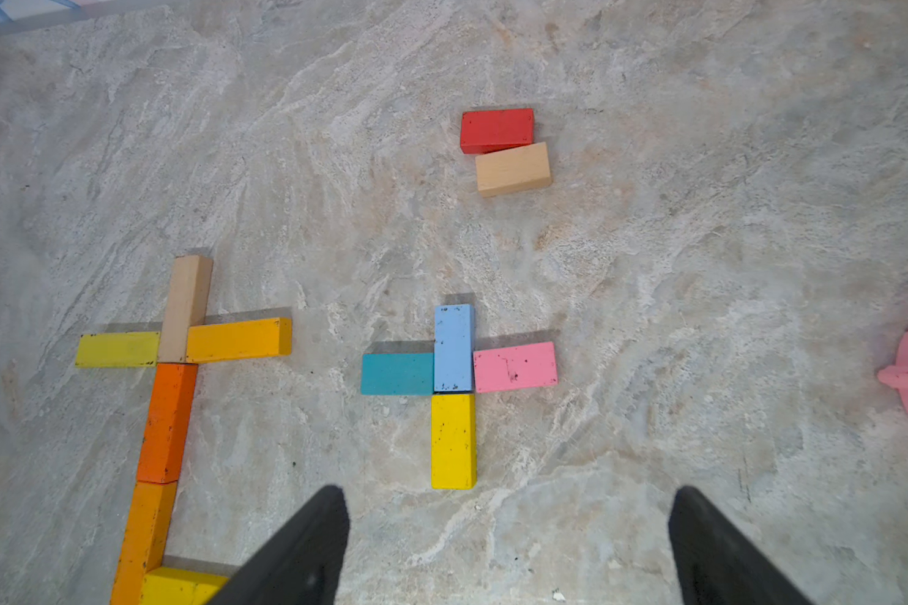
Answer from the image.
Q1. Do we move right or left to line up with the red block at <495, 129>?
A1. The answer is left.

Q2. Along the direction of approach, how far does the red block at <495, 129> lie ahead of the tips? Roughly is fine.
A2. 29 cm.

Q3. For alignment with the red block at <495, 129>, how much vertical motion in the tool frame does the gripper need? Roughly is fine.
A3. Estimate: 4 cm up.

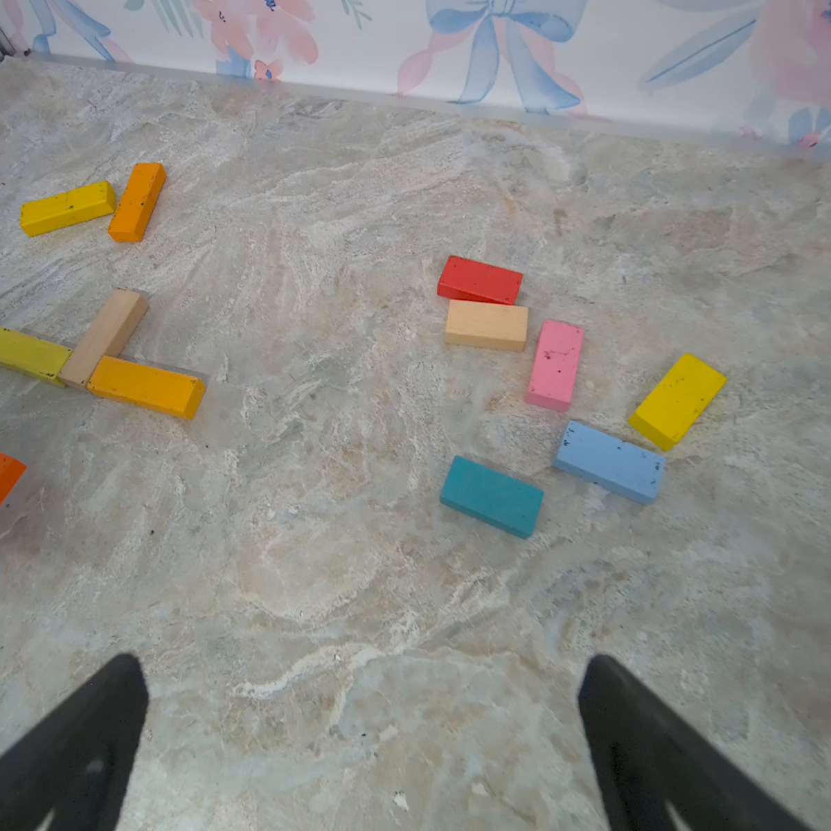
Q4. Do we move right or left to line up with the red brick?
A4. The answer is right.

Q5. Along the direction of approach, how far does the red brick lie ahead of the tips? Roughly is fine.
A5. 32 cm.

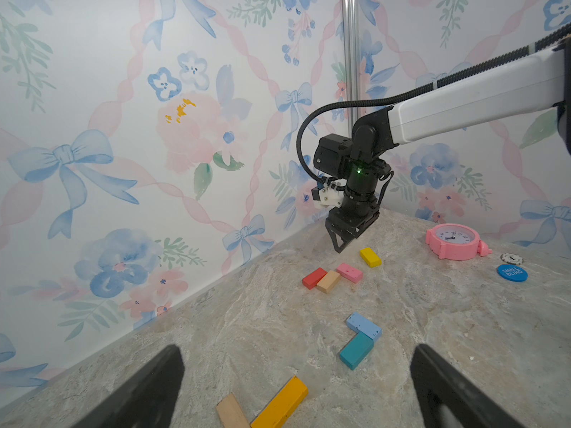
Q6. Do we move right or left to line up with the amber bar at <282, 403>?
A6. The answer is left.

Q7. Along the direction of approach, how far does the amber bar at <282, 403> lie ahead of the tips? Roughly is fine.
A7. 14 cm.

